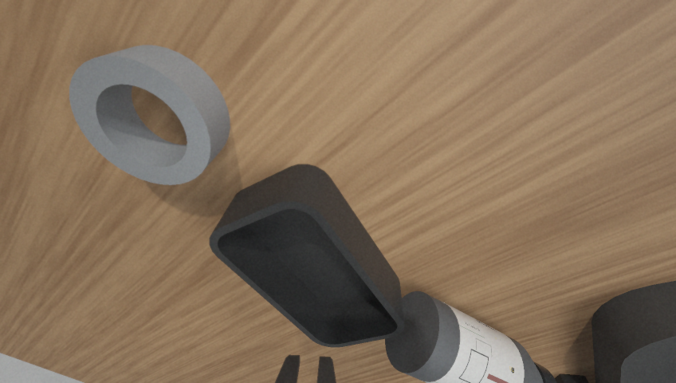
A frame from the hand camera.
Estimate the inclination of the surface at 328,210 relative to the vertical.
0°.

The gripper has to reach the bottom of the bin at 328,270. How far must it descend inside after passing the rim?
2.4cm.

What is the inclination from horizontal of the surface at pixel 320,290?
0°.

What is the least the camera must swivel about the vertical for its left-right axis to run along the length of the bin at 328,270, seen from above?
60°.

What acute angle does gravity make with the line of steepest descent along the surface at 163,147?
0°.

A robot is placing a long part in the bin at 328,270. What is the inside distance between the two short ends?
9.9cm.

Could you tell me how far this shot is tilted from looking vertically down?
37°.

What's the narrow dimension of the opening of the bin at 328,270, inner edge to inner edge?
5.0cm.

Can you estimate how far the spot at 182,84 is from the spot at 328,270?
11.8cm.

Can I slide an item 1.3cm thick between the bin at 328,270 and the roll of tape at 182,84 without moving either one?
Yes.

